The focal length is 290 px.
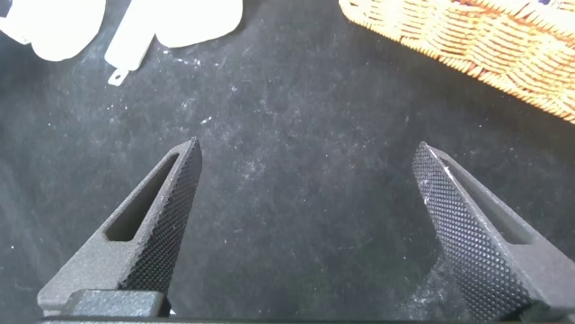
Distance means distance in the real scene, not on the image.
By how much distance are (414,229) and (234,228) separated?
128mm

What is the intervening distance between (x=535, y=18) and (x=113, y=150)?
32.2 centimetres

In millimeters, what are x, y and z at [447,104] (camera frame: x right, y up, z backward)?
(115, 43, -206)

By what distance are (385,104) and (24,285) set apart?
1.145ft

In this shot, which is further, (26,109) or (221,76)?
(26,109)

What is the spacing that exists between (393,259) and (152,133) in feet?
0.749

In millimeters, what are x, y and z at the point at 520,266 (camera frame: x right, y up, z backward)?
(57, -25, -70)

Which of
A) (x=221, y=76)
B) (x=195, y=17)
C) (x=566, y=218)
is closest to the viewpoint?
(x=566, y=218)

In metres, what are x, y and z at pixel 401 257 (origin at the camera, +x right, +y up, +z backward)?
(0.074, -0.059, -0.187)

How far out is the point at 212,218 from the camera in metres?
0.230

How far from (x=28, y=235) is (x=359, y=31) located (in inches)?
14.03

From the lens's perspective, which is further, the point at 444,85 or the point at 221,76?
the point at 221,76

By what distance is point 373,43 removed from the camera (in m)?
0.234

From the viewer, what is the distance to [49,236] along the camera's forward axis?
0.268m

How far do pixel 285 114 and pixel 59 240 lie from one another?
0.235 metres

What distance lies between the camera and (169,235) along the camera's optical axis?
0.089 metres

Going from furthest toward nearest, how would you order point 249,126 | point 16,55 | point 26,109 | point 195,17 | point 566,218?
point 16,55 > point 26,109 > point 195,17 > point 249,126 > point 566,218

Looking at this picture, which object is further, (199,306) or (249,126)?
(249,126)

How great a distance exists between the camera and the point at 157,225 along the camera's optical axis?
81 mm

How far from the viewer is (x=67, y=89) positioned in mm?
318

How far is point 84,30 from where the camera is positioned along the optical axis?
1.096ft

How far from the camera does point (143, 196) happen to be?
0.292ft

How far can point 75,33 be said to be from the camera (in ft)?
1.100
